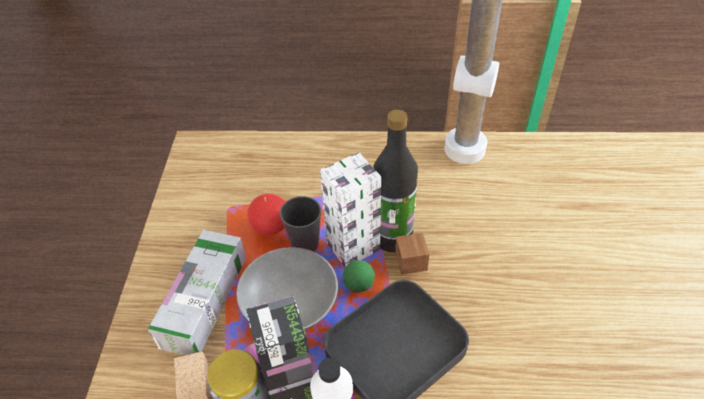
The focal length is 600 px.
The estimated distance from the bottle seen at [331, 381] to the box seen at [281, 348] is 8 cm.
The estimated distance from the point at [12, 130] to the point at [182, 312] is 205 cm.
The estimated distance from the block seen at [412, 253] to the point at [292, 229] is 22 cm.
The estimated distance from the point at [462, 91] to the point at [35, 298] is 162 cm.
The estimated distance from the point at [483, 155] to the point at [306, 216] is 42 cm.
